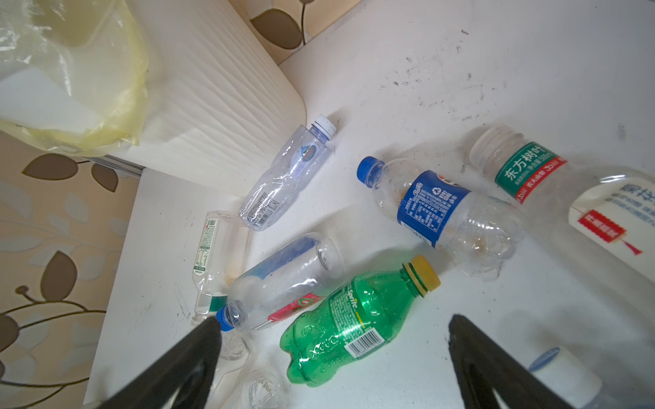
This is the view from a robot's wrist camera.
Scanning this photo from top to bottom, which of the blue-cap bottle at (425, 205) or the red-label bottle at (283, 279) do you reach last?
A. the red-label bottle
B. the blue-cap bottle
A
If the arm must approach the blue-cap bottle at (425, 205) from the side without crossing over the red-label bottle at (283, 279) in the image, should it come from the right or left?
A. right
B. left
A
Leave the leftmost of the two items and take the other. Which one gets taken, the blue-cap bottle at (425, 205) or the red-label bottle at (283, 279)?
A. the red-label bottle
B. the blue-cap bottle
B
